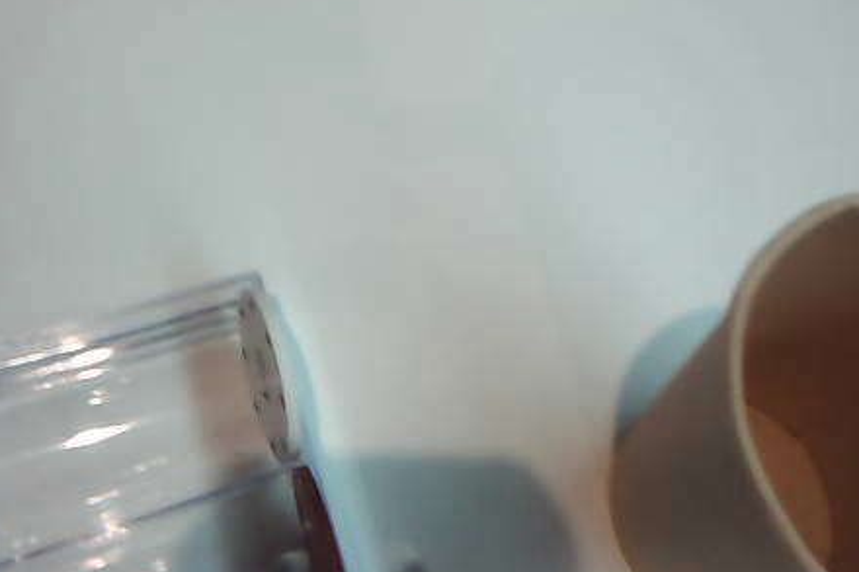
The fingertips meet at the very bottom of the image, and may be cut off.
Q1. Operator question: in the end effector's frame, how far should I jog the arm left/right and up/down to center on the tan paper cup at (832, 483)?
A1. right: 4.0in and down: 3.2in

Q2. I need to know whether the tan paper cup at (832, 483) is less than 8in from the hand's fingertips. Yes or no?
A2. yes

